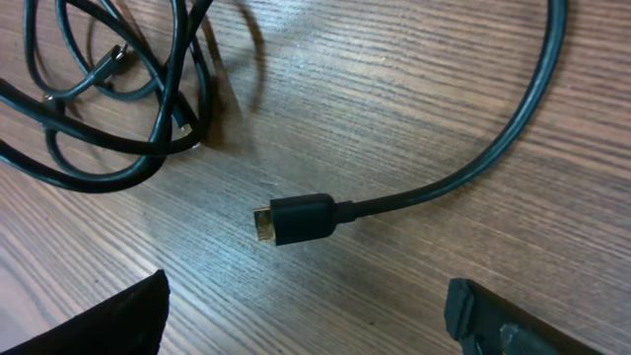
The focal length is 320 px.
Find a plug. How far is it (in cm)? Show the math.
Position in the image: (301, 218)
Endpoints: (301, 196), (307, 239)
Apparent span = sqrt((307 - 301)**2 + (239 - 196)**2) = 43 px
Actual span ~ 1.6 cm
Depth = focal length * actual span / apparent span = 320 * 1.6 / 43 = 11.9 cm
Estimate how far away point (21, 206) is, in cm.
26.4
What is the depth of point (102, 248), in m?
0.22
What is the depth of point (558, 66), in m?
0.11
